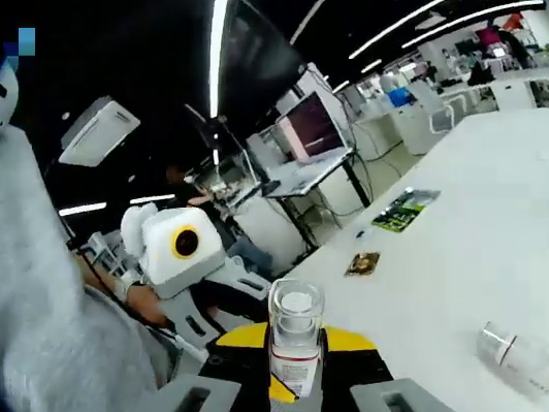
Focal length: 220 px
In the comparison between point (213, 103) and point (285, 56), the closer to the camera is point (285, 56).
Point (367, 293) lies at roughly 0.300 m from the camera.
Of point (141, 253) and point (378, 165), the more distant from the viewpoint is point (378, 165).
As for point (300, 68) and point (372, 84), the farther away is point (372, 84).
